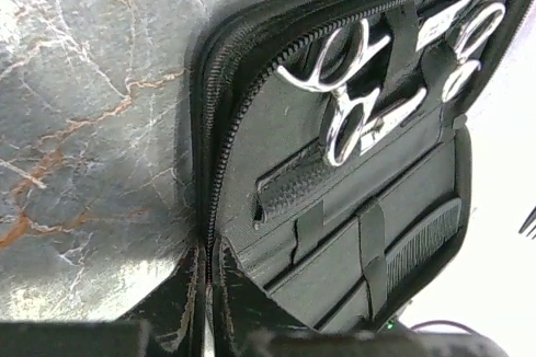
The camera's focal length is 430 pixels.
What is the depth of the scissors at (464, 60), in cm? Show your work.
Actual span ≈ 5.2 cm
Edges: (445, 102), (490, 3)
Span in pixels = √((490 − 445)² + (102 − 3)²) = 109 px
Distance = focal length × actual span / span in pixels = 430 × 5.2 / 109 = 20.5 cm
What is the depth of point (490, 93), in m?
0.34
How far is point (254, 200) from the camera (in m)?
0.15
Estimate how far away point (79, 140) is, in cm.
9.6
